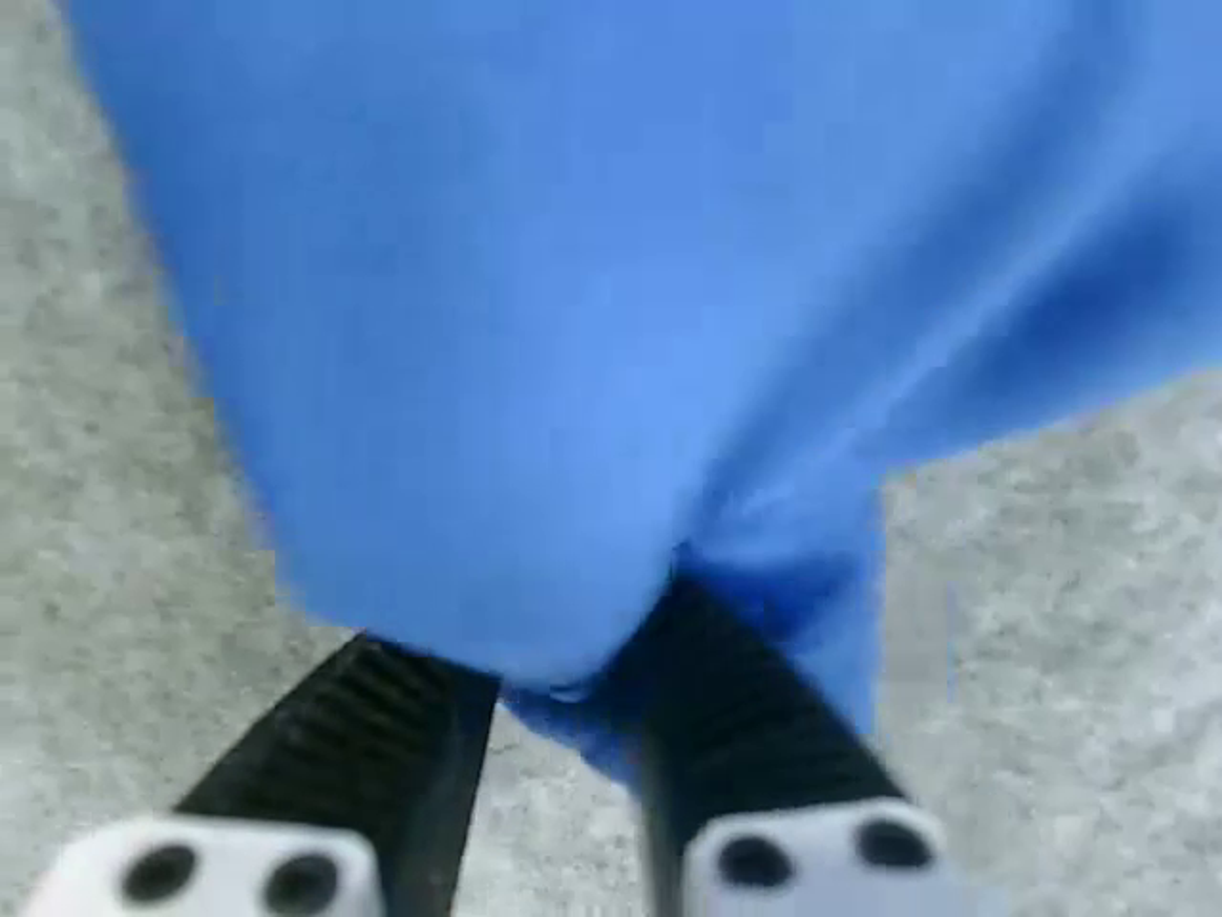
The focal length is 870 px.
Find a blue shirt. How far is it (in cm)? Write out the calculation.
Location: (575, 344)
Edges: (203, 366), (1194, 366)
Size in the image = 1194 - 203 = 991 px
Real size ≈ 11.8 cm
Depth = focal length · real size / size in the image = 870 · 11.8 / 991 = 10.4 cm
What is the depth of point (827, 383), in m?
0.104
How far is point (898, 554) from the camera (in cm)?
12.3
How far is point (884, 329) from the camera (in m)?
0.101
